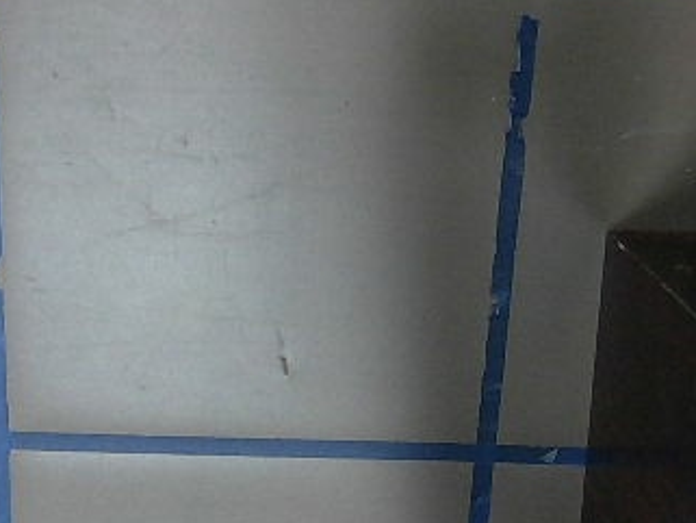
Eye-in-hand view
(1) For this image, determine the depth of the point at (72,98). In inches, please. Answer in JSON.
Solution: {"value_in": 17.7}
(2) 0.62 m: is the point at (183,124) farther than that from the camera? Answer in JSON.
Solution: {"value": false}
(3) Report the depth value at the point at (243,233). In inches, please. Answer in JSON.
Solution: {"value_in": 18.5}
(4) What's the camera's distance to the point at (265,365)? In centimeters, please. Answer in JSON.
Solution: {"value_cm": 49.1}
